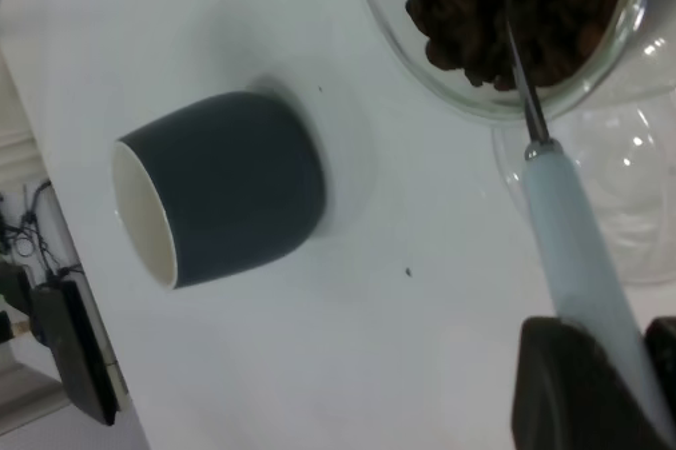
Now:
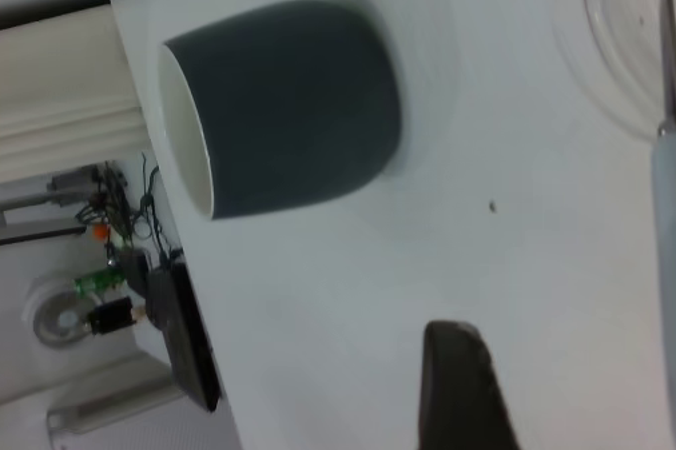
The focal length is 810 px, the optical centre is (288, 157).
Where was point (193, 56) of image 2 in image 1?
[150, 156]
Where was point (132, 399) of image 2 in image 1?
[12, 413]
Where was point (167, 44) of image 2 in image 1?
[124, 141]
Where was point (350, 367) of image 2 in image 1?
[273, 392]
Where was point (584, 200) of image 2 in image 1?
[482, 276]
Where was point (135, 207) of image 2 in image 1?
[14, 224]
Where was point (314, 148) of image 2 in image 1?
[256, 227]
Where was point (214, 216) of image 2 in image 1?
[175, 287]
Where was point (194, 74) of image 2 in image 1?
[154, 173]
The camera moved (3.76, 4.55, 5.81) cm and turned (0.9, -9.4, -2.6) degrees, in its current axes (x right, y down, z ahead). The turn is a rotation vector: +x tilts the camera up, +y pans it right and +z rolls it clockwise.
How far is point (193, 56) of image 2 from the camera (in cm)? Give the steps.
In image 1: (150, 156)
Lens distortion: small
Without the rotation = (150, 156) rotated by (-0.9, 9.4, 2.6) degrees = (284, 165)
Shift in y = 165 - 56 = 109 px
Pixels from centre = 165 - 157 = 8 px
Depth = (focal length · move down - pixels from centre · move ahead) / shift = (810 · 4.55 - 8 · 5.81) / 109 = (3685.5 - 46.48) / 109 = 3639.02 / 109 = 33.4 cm
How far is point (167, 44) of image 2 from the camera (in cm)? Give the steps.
In image 1: (124, 141)
Lens distortion: small
Without the rotation = (124, 141) rotated by (-0.9, 9.4, 2.6) degrees = (260, 150)
Shift in y = 150 - 44 = 106 px
Pixels from centre = 150 - 157 = -7 px
Depth = (focal length · move down - pixels from centre · move ahead) / shift = (810 · 4.55 - (-7) · 5.81) / 106 = (3685.5 - (-40.67)) / 106 = 3726.17 / 106 = 35.2 cm
